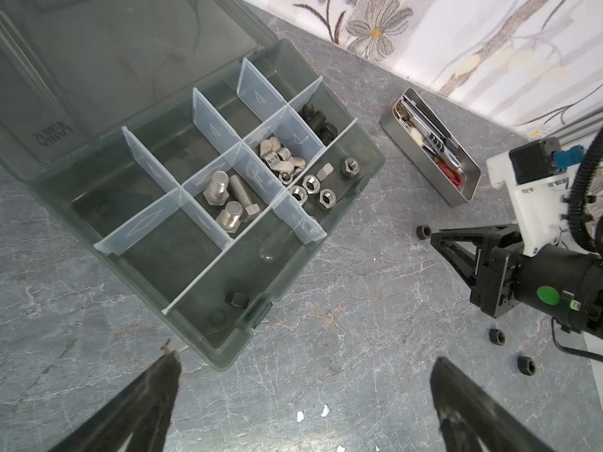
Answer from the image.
the dark grey plastic organizer box at (289,280) vs the spot at pixel (189,29) farther: the spot at pixel (189,29)
camera depth of the silver nuts at (316,187): 324 mm
how much farther the spot at pixel (578,18) is than the single black nut at (237,300): 168 mm
